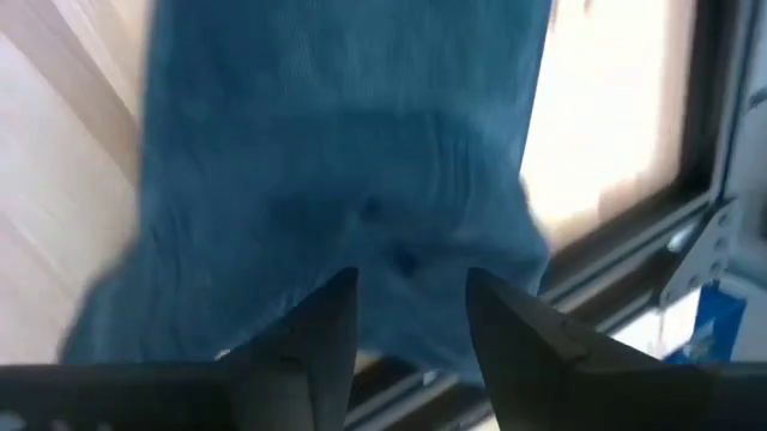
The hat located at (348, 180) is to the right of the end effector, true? No
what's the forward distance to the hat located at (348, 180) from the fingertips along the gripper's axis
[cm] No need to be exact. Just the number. 5
